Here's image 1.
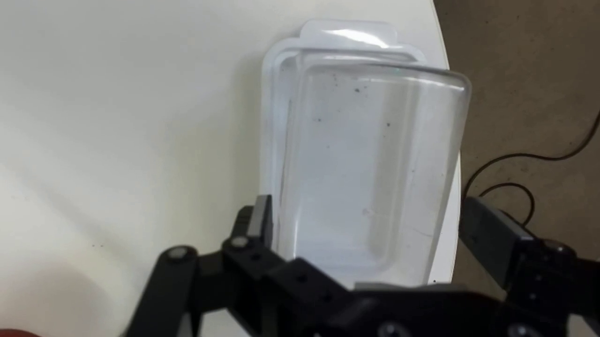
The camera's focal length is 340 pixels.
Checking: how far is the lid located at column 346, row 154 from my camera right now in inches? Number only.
9.4
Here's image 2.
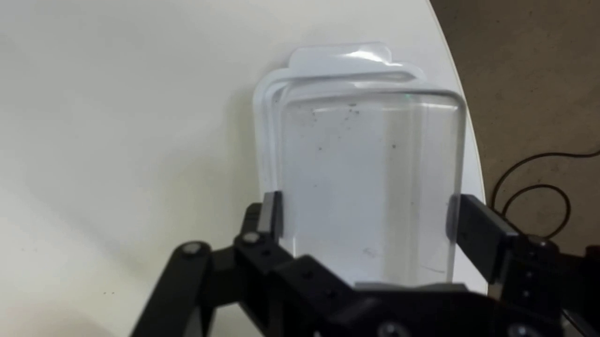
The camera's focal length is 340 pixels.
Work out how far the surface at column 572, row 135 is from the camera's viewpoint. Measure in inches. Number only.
38.8
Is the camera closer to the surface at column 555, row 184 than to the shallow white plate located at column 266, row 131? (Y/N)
N
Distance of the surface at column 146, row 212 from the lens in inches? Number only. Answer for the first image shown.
10.1
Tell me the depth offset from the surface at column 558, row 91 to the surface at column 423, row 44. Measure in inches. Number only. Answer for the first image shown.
-30.5
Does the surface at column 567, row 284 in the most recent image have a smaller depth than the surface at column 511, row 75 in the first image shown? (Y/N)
Y
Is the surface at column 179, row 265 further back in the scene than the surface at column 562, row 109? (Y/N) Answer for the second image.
N
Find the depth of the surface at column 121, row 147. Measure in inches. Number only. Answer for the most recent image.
8.9
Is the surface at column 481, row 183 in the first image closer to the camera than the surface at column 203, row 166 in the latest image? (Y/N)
N
